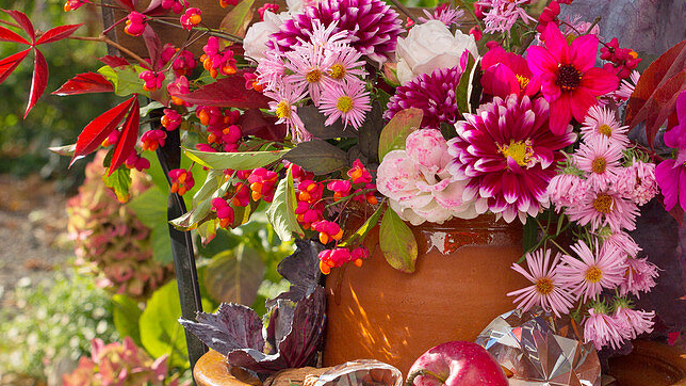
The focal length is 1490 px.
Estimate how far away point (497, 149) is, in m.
1.01
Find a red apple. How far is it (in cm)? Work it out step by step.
Pixel: (457, 378)
Opposite edges: (408, 376), (508, 381)
Span in pixels = √((508 − 408)² + (381 − 376)²) = 100 px
Actual span ≈ 6.7 cm
Depth = focal length × actual span ÷ span in pixels = 1490 × 6.7 ÷ 100 = 99.8 cm
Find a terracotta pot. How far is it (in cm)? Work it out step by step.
Pixel: (424, 294)
Opposite edges: (326, 341), (520, 245)
Span in pixels = √((520 − 326)² + (341 − 245)²) = 216 px
Actual span ≈ 15.9 cm
Depth = focal length × actual span ÷ span in pixels = 1490 × 15.9 ÷ 216 = 109.7 cm
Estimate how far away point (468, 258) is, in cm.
108.8
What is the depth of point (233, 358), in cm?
108.0
